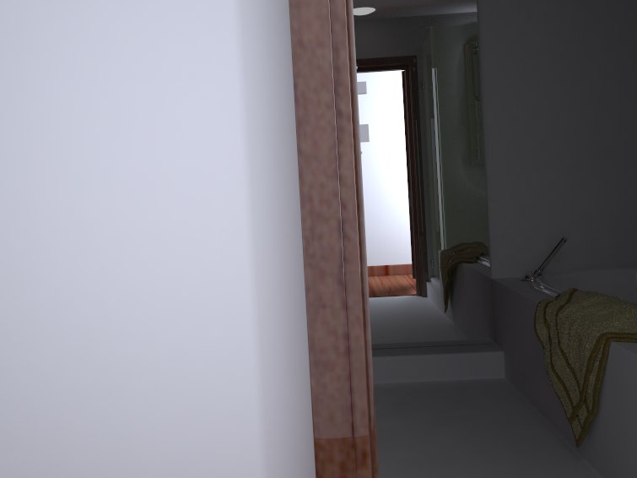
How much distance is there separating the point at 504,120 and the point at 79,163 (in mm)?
2951

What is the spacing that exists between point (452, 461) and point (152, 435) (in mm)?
1671

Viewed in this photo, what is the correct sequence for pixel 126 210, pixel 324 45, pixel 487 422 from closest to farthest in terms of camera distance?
pixel 324 45 → pixel 126 210 → pixel 487 422

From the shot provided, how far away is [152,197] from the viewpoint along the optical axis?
43.9 inches

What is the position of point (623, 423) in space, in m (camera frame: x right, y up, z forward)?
(0.86, -0.52, 2.19)

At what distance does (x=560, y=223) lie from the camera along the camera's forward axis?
12.3ft

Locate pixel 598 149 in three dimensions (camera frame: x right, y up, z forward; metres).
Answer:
(1.38, 0.44, 3.73)

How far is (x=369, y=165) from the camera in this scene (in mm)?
3724

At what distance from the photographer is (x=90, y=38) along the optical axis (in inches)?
43.3

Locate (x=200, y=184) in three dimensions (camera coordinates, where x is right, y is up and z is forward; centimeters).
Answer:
(-18, 8, 111)

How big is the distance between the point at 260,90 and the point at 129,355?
1.46ft

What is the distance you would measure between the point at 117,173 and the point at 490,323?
2.95 m

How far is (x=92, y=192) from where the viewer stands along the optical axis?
3.66 ft

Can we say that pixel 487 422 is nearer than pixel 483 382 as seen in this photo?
Yes

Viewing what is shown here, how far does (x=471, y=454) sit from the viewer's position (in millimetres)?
2643

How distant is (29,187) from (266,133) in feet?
1.21

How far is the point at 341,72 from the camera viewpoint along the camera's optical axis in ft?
3.46

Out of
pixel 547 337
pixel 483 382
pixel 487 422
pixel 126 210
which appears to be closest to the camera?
pixel 126 210

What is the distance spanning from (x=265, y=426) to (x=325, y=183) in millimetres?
379

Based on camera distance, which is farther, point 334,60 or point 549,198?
point 549,198

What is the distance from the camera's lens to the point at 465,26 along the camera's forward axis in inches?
145

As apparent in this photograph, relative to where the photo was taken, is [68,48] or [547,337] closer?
[68,48]

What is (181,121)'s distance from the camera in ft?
3.63
